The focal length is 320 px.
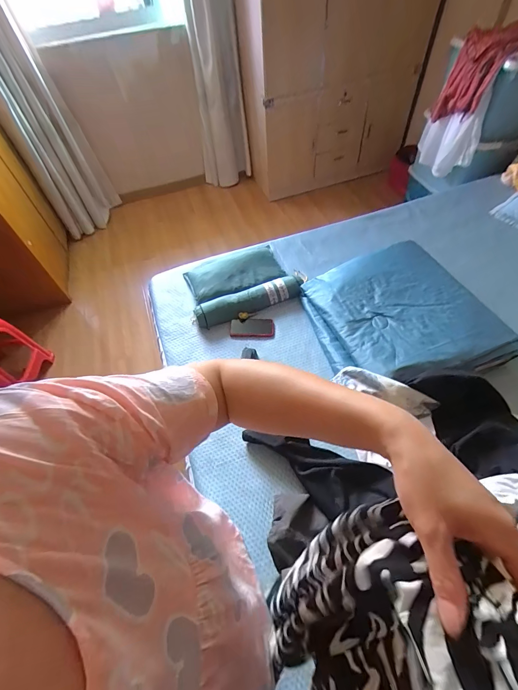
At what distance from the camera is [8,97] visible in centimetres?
175.3

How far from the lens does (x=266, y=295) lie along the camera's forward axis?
1.264 metres

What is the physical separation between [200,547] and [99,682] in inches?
4.67

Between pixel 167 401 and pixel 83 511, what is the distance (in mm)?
107

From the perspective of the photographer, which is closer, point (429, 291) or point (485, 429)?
point (485, 429)

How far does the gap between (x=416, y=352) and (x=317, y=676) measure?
0.847 m

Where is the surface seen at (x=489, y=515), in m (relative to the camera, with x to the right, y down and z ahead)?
(0.149, 0.111, 0.207)

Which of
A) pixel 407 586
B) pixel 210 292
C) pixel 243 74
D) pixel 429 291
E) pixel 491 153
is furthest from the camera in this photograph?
pixel 243 74

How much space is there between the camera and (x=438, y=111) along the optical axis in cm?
159.5

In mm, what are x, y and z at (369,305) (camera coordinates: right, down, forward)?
(386, -138, 1107)

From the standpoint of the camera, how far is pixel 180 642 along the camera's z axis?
236mm

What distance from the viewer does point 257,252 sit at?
139.4 cm

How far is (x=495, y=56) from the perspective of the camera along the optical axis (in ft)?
4.298

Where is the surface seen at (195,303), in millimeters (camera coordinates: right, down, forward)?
(-252, -168, 1270)

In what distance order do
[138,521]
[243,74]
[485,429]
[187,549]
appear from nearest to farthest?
[138,521] → [187,549] → [485,429] → [243,74]

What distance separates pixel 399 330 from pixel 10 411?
104.3cm

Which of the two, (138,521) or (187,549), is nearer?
(138,521)

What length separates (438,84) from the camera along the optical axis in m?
2.103

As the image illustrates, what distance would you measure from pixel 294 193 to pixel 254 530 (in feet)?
8.224

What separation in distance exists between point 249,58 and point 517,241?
1916 millimetres

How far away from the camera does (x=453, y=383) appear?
0.893 metres

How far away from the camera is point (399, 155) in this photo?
2301mm

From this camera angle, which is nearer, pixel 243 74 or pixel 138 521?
pixel 138 521
